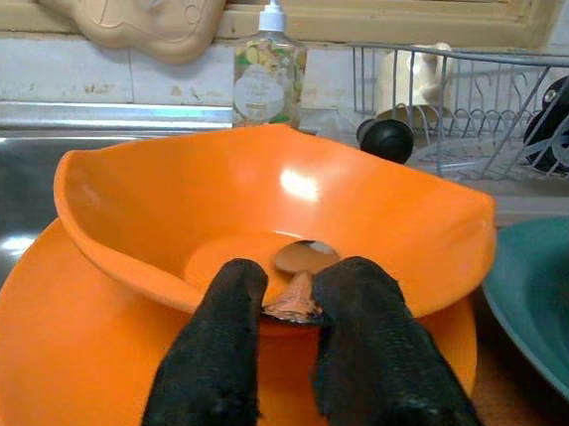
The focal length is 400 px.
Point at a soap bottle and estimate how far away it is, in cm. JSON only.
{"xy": [270, 65], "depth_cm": 42.4}
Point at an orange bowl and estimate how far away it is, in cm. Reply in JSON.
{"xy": [157, 211], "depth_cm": 22.6}
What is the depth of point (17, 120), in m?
0.53
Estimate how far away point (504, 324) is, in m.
0.15
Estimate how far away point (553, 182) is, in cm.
37.1
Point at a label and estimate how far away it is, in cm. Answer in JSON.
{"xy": [258, 94], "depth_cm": 43.9}
